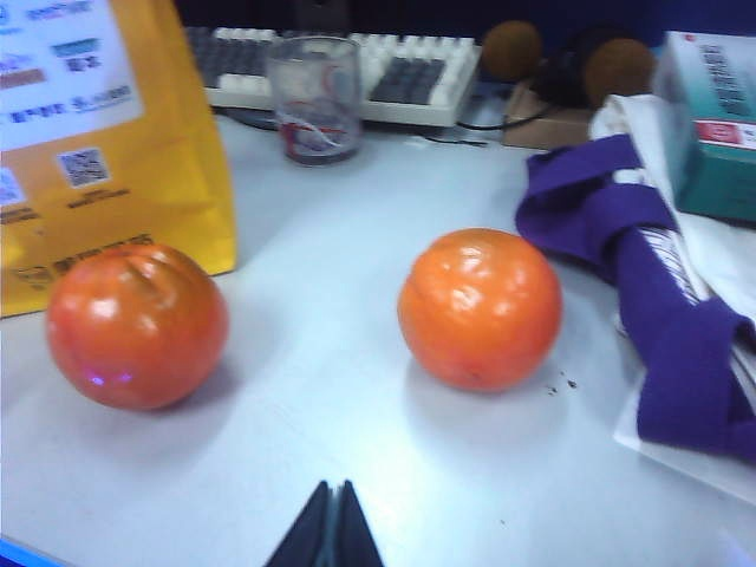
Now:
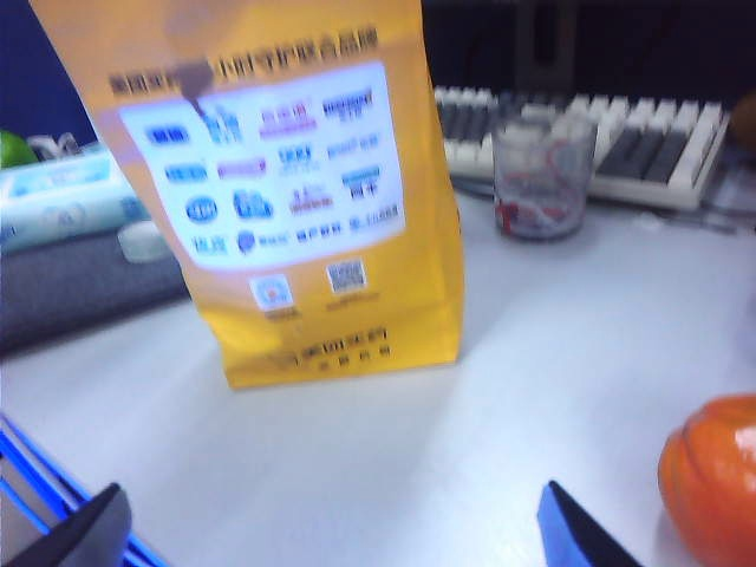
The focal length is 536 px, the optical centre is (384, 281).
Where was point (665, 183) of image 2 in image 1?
[426, 103]
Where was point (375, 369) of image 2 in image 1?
hidden
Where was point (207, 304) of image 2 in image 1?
out of view
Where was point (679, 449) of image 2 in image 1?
[409, 286]
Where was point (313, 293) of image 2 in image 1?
[47, 189]
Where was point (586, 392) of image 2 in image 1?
[356, 278]
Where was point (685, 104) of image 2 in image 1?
[445, 38]
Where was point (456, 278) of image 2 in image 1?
[218, 176]
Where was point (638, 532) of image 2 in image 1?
[392, 372]
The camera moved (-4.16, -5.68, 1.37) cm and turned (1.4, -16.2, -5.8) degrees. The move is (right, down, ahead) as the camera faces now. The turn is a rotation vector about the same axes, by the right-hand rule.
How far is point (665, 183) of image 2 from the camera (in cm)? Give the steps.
In image 1: (426, 103)
Lens distortion: small
Corrected for the turn = (426, 103) rotated by (-1.4, 16.2, 5.8) degrees = (604, 119)
Disparity in y = 119 − 183 = -64 px
Pixels from centre = 119 − 281 = -162 px
Depth = (focal length × move down − pixels from centre × move ahead) / disparity = (536 × (-5.68) − (-162) × 1.37) / (-64) = (-3044.48 − (-221.94)) / (-64) = -2822.54 / (-64) = 44.1 cm
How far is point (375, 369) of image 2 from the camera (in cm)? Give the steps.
In image 1: hidden, so can't triangulate
Estimated depth ≈ 34.5 cm
